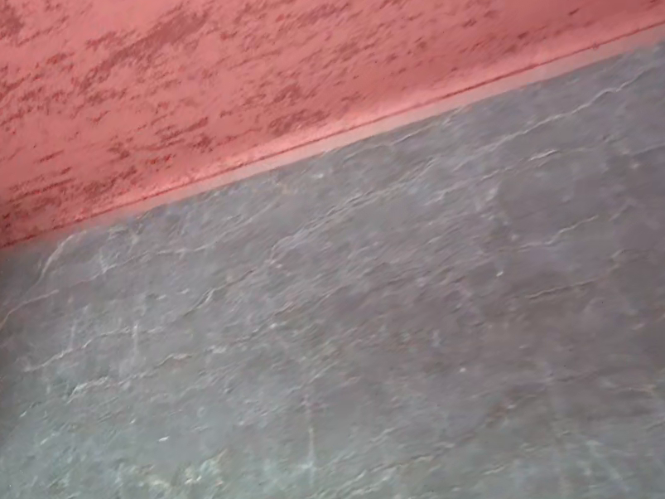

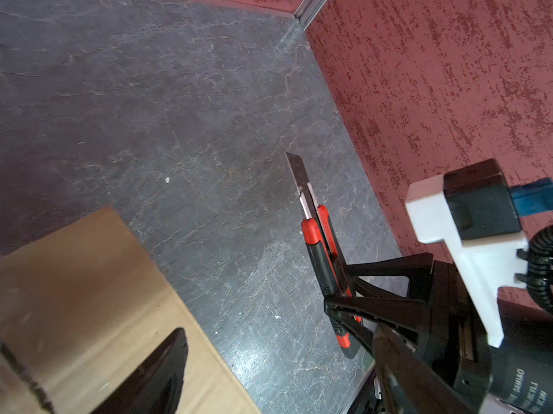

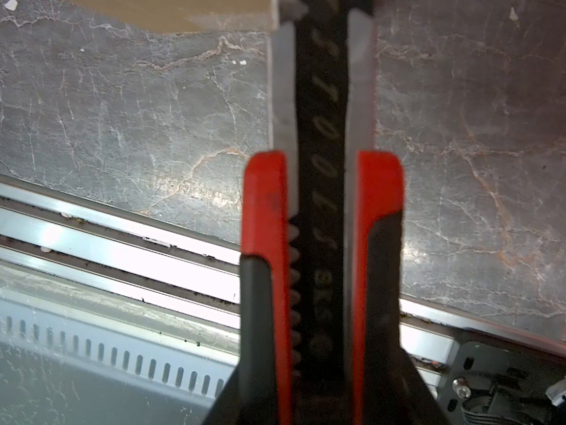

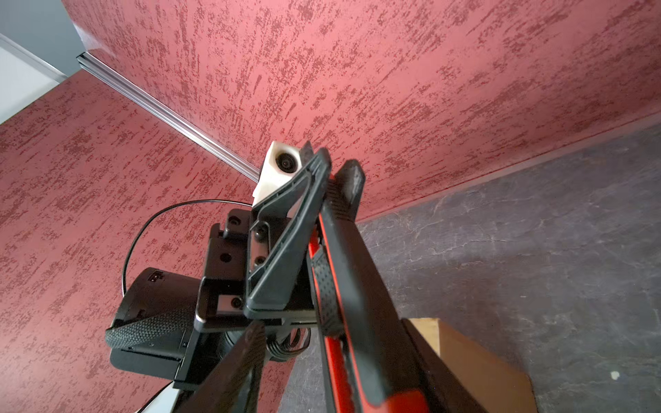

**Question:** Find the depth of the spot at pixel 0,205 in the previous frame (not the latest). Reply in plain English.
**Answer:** About 27.5 cm from the camera.

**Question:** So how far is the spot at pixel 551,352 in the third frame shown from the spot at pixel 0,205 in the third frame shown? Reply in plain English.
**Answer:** The distance is about 41.6 cm.

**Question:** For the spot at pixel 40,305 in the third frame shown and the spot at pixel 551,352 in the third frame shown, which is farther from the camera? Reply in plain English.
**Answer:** Farther: the spot at pixel 40,305 in the third frame shown

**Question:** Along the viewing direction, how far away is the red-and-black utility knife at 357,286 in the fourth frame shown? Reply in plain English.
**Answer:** Maybe 7.9 cm.

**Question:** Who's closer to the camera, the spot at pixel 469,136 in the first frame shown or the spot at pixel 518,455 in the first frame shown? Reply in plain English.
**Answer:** Pretty sure it's the spot at pixel 518,455 in the first frame shown.

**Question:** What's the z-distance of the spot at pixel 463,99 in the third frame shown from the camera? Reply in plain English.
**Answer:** It's roughly 19.5 cm from the lens.

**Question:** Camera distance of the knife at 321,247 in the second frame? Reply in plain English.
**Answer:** Its depth is about 18.1 cm.

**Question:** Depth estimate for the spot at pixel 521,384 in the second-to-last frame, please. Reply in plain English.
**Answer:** 22.0 cm from the camera.

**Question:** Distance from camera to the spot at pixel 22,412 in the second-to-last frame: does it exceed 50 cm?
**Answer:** no

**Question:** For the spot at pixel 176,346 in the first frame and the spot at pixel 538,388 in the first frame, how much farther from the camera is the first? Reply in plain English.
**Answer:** 9.2 cm farther.

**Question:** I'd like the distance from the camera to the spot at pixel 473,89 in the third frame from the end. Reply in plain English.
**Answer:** Close to 43.8 cm.

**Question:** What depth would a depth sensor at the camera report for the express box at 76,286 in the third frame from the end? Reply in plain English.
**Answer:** Looks like 12.1 cm.

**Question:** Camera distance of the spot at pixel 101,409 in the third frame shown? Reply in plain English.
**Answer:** I'd say 30.9 cm.

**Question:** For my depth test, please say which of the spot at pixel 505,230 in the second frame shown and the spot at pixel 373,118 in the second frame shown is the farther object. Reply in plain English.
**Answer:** The spot at pixel 373,118 in the second frame shown sits farther back.

